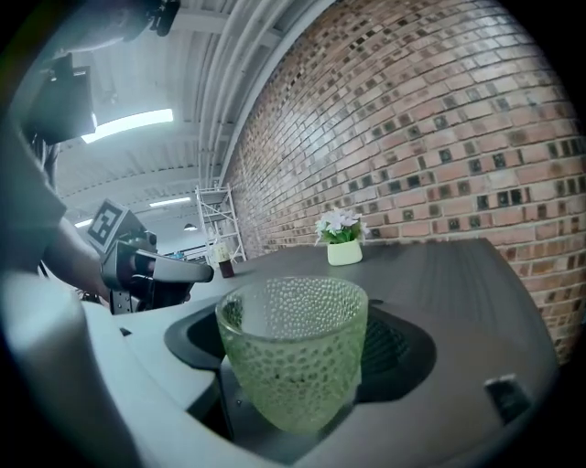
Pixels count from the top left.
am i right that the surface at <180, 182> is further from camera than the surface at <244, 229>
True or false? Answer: true
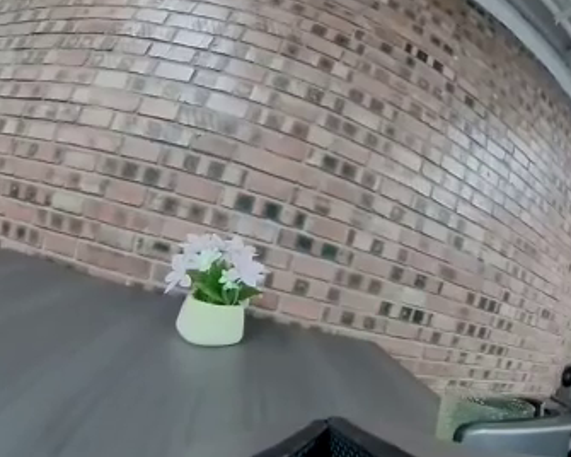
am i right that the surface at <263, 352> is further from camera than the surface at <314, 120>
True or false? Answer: false
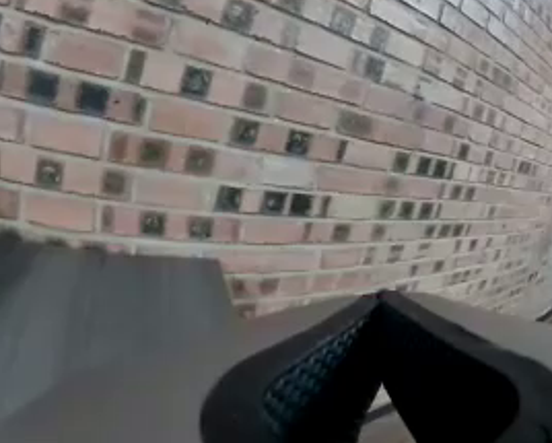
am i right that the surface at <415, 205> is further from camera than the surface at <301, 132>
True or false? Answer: true
